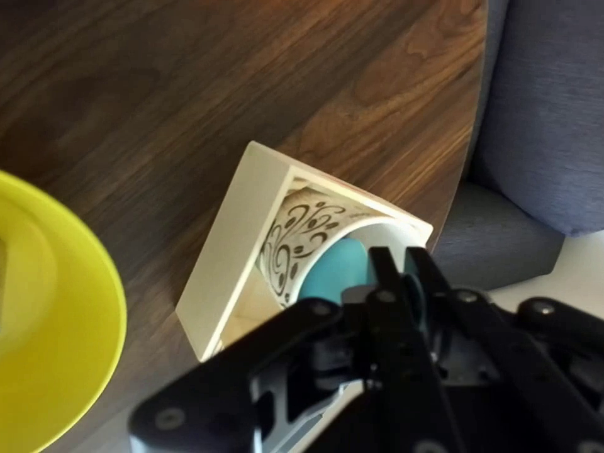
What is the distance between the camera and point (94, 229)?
0.939 feet

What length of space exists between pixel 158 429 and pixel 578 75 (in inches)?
51.67

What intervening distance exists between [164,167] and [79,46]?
0.079m

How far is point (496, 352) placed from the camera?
0.311 ft

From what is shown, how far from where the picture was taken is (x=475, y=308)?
121mm

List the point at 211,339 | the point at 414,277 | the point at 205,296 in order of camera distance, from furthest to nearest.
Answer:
the point at 205,296 → the point at 211,339 → the point at 414,277

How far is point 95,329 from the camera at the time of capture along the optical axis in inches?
10.15

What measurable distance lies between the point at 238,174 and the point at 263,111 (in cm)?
4.5

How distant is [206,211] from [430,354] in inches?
9.48

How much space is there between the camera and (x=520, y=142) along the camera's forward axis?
1.231m

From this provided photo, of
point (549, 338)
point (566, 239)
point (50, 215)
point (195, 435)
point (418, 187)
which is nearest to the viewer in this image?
point (195, 435)

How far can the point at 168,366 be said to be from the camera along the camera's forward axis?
0.352 m

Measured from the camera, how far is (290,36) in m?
0.297

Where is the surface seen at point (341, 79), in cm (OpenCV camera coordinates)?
(2.8, -10.4, 32.6)

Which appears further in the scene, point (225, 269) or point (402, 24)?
point (402, 24)

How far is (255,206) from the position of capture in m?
0.280

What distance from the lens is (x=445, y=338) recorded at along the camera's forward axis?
12.6cm

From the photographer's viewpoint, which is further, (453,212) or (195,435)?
(453,212)

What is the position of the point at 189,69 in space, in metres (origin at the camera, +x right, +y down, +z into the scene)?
(-0.067, -0.093, 0.275)

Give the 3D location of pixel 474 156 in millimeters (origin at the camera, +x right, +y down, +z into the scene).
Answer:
(509, -207, 1349)

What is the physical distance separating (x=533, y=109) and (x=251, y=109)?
1.115 metres

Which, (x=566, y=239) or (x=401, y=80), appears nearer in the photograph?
(x=401, y=80)

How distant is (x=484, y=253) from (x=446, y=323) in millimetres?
1223
